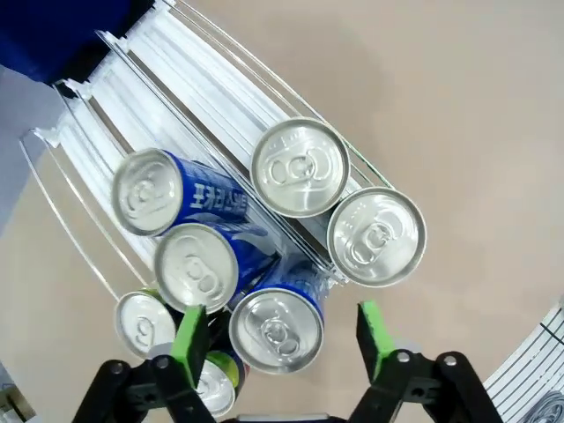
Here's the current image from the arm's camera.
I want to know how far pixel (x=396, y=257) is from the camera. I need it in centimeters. 15.6
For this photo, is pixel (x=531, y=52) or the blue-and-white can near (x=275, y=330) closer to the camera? blue-and-white can near (x=275, y=330)
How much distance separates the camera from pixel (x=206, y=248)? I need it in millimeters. 168
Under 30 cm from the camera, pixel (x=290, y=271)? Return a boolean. true
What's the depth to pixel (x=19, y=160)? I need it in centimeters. 34.3
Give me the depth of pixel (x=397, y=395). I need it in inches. 3.2
